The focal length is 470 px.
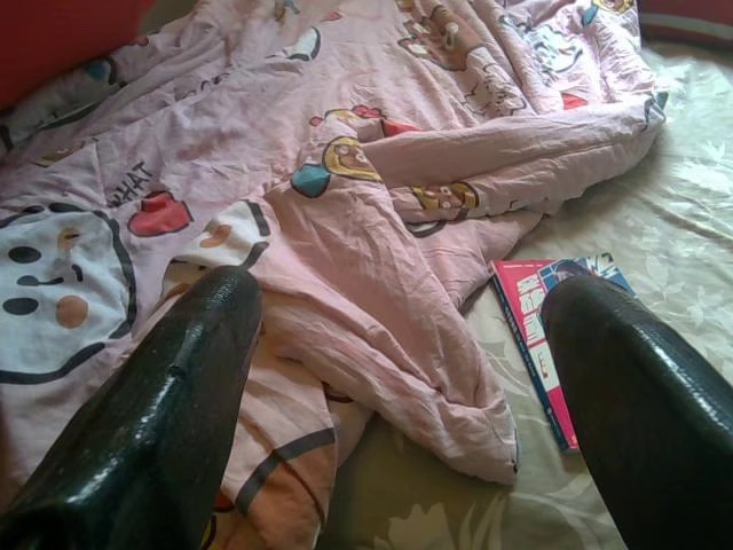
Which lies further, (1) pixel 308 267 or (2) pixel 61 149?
(2) pixel 61 149

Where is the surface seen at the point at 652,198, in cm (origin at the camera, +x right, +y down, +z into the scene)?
(40.5, -11.1, 64.6)

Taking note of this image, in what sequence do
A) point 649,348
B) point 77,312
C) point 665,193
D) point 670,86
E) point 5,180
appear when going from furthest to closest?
point 670,86, point 665,193, point 5,180, point 77,312, point 649,348

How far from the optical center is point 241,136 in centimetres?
60.8

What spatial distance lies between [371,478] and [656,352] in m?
0.346

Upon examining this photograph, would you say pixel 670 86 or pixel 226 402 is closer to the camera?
pixel 226 402

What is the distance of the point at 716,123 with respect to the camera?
801 millimetres

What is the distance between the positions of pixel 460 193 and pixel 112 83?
544 mm

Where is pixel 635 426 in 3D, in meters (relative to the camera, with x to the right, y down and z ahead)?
(0.041, 0.023, 0.069)

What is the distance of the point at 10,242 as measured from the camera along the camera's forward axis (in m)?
0.437

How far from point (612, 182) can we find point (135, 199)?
0.634 meters

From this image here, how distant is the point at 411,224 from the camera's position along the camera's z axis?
0.534 meters

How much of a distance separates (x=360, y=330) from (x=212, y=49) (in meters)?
0.608

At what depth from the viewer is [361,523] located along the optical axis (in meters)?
0.369

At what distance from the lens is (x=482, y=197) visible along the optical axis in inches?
21.22

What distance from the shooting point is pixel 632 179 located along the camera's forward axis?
67.3cm

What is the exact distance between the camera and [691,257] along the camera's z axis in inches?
22.60

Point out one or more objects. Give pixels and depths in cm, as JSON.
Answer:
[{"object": "pink duvet", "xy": [345, 150], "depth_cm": 48.2}]
